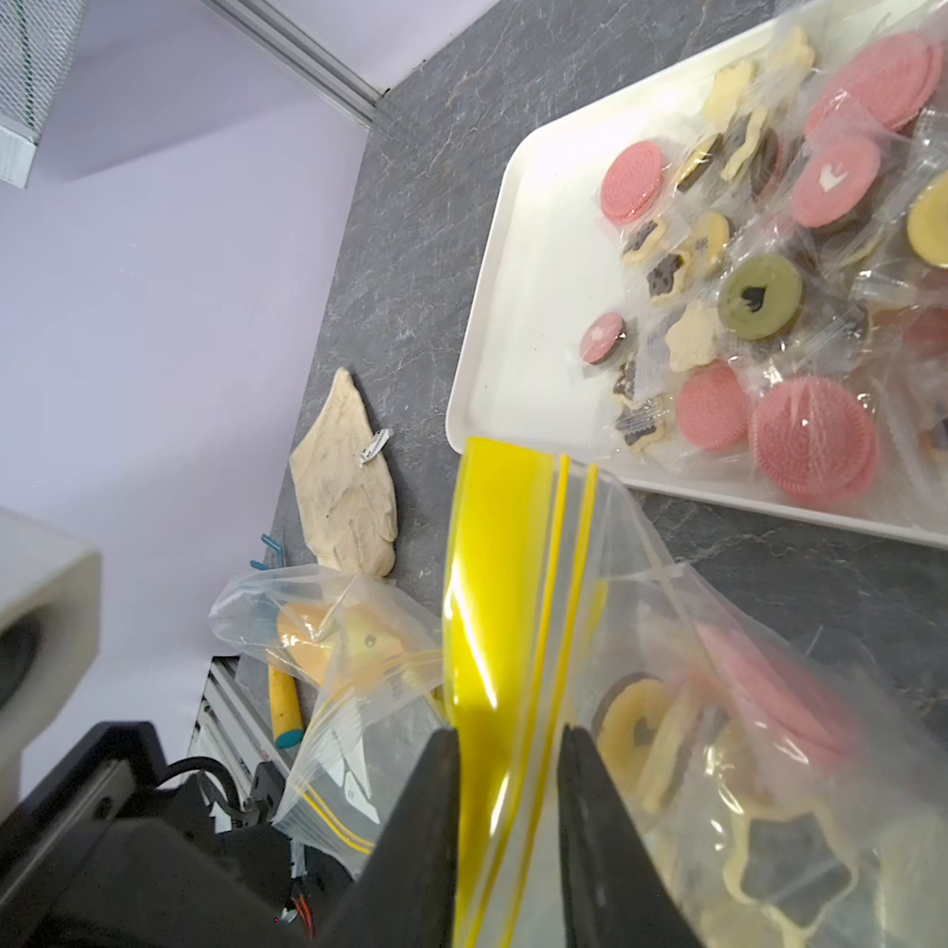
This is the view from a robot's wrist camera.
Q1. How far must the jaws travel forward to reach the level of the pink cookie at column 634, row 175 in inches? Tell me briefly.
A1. 11.7 inches ahead.

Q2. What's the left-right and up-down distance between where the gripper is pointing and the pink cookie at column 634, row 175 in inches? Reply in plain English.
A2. Needs 3.0 inches right and 3.5 inches up to point at the pink cookie at column 634, row 175.

